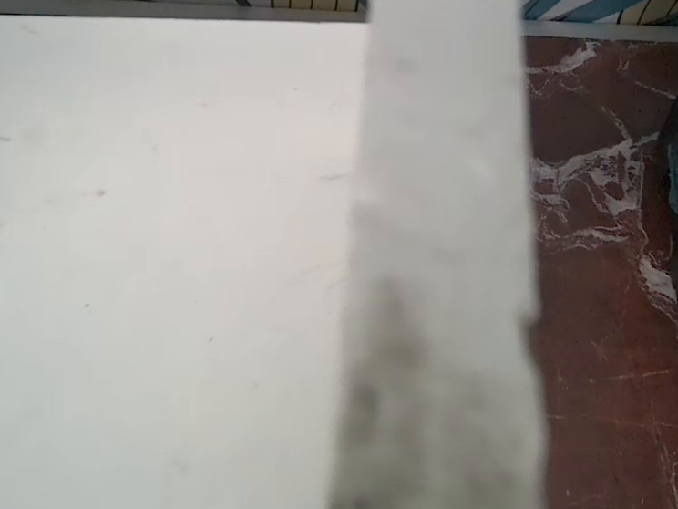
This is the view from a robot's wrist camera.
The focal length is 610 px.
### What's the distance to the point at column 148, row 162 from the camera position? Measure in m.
0.155 m

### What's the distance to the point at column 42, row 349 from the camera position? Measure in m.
0.147 m

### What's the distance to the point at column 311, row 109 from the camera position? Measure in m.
0.152 m

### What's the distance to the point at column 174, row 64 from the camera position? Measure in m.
0.163 m

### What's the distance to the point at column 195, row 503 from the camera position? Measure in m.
0.132 m

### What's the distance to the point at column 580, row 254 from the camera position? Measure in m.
0.402 m

